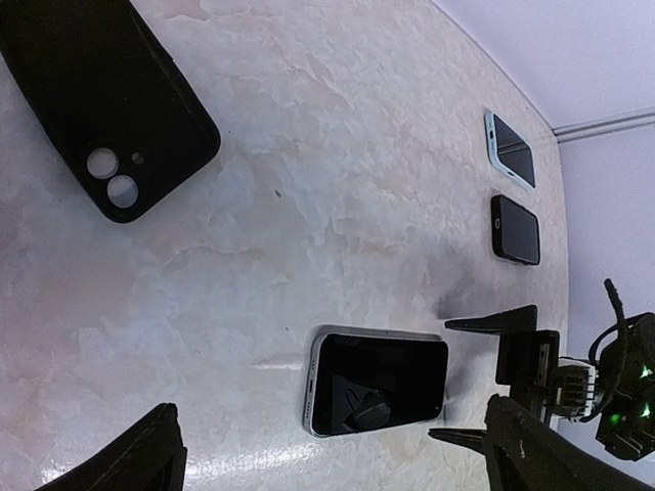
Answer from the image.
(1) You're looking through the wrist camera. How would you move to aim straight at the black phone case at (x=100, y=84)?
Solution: 0.117 metres left, then 0.097 metres up
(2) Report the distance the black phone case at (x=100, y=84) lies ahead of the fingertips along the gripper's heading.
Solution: 0.106 metres
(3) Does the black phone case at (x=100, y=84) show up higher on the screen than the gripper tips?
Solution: yes
